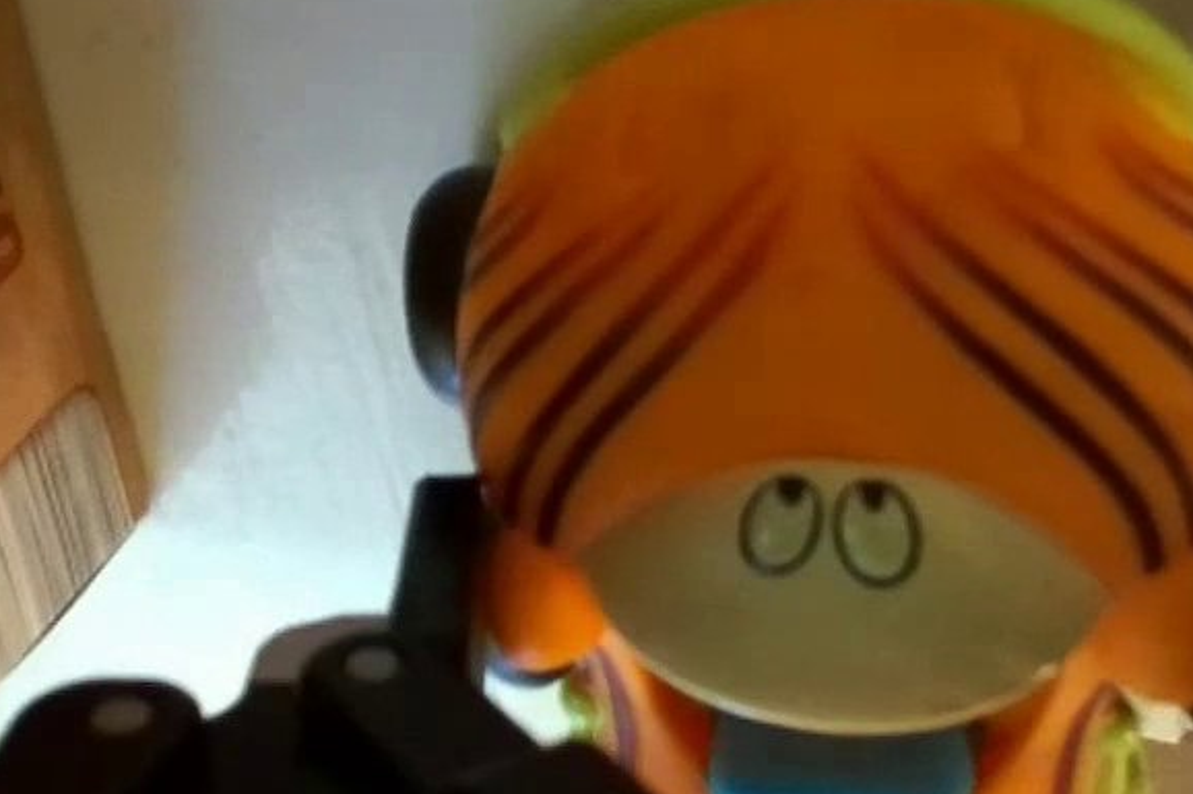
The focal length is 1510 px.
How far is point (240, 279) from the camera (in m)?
0.21
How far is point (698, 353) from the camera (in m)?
0.14
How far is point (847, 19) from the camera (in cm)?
14.3
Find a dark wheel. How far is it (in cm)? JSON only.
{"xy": [448, 205], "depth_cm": 17.4}
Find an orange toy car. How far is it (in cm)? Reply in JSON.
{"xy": [861, 283], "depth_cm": 13.4}
